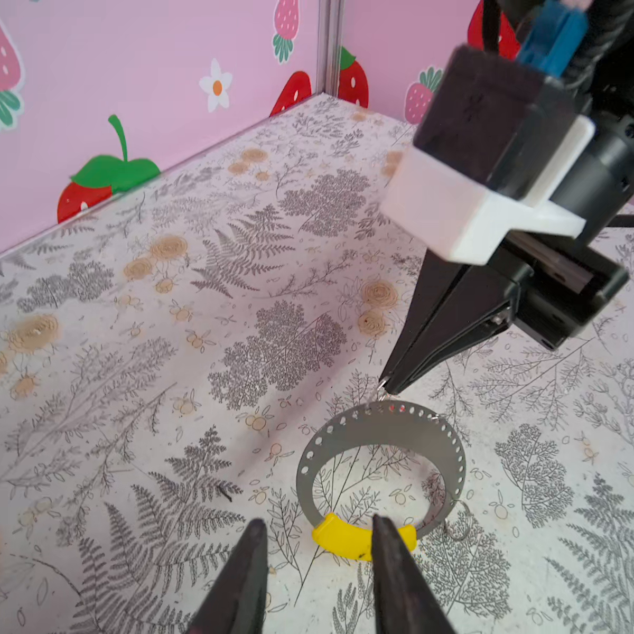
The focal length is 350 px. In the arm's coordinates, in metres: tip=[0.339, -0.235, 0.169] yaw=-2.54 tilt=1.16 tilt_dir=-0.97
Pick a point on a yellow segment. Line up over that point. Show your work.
Yellow segment: at (346, 540)
Spot straight below the gripper: (317, 603)
Gap right in the image ≈ 0.017 m
Gap up in the image ≈ 0.028 m
Image right, in the arm's axes = (cos(yaw), sin(yaw)) = (cos(-2.54), sin(-2.54)) = (-0.824, -0.566)
Image up, in the arm's axes = (-sin(yaw), cos(yaw)) = (0.566, -0.824)
Move = gap right * image right + gap up * image up = 0.017 * (-0.824, -0.566) + 0.028 * (0.566, -0.824) = (0.002, -0.033) m
New position = tip + move = (0.339, -0.235) + (0.002, -0.033) = (0.341, -0.268) m
Distance to move = sqrt(0.002^2 + (-0.033)^2) = 0.033 m
Lined up before the move (within 0.02 m)? 0.033 >= 0.02, so no
